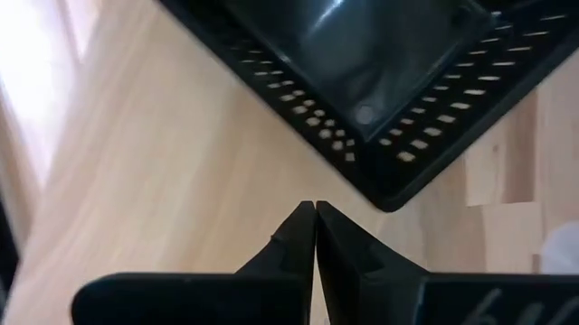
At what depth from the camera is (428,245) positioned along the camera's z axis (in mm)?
215

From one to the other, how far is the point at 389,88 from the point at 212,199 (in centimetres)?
12.9

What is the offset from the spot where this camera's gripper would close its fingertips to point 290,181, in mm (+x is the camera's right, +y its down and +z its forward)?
(-10, -10, 62)

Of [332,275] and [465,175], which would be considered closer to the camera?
[332,275]

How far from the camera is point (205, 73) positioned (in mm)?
165

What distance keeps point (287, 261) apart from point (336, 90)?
140mm

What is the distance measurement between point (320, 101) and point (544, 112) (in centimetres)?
15.0

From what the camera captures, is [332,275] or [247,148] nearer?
[332,275]

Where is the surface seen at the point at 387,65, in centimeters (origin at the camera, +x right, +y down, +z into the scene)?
(5.9, -6.1, 17.8)

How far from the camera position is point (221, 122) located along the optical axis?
16.9 centimetres

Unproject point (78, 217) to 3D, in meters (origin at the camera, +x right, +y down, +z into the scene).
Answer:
(-0.138, 0.034, 0.188)

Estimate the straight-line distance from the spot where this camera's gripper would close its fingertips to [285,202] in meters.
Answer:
0.067

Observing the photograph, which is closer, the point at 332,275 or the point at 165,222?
the point at 332,275

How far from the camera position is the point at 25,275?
0.660ft

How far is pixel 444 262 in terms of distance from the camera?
21.7cm

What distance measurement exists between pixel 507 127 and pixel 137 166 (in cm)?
24.2

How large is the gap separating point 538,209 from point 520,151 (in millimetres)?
45

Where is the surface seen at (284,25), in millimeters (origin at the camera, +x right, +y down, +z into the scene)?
(-4, -84, 177)

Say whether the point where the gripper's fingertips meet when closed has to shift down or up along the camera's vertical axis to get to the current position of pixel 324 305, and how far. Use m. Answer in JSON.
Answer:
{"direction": "down", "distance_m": 0.071}

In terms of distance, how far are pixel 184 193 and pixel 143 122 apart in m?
0.049

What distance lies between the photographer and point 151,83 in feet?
0.552

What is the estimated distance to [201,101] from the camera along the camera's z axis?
0.168m

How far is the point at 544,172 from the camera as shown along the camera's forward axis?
0.199 metres

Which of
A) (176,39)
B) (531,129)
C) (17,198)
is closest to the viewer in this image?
(176,39)

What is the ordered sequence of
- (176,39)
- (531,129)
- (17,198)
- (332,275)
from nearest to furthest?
(332,275) < (176,39) < (531,129) < (17,198)

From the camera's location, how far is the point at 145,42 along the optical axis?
0.165 metres

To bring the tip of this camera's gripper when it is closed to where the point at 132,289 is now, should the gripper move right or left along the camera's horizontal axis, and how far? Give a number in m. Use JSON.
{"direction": "left", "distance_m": 0.028}
